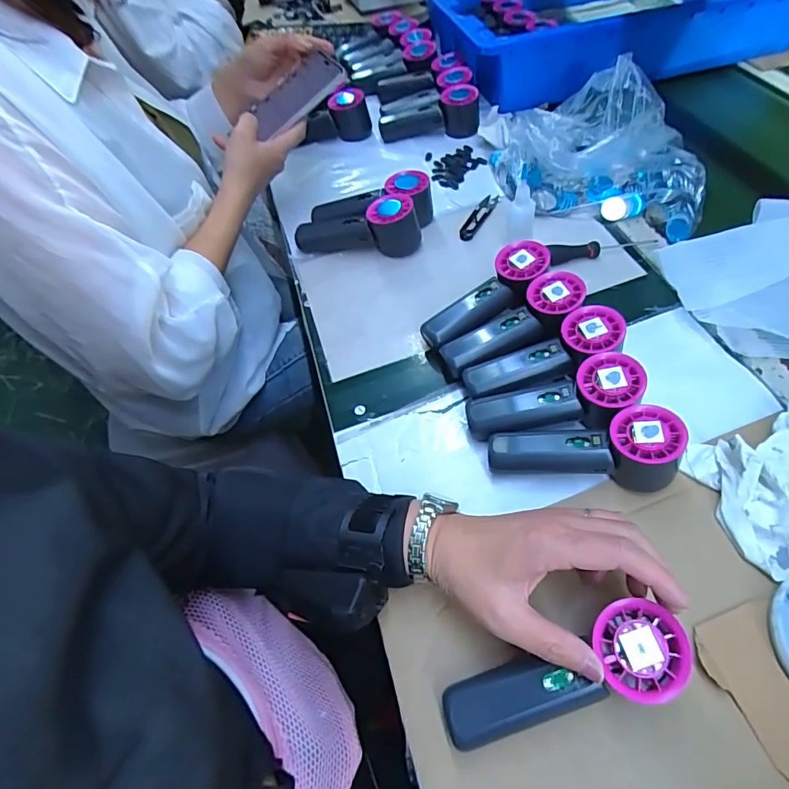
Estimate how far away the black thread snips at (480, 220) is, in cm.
61.6
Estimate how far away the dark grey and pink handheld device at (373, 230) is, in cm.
57.9
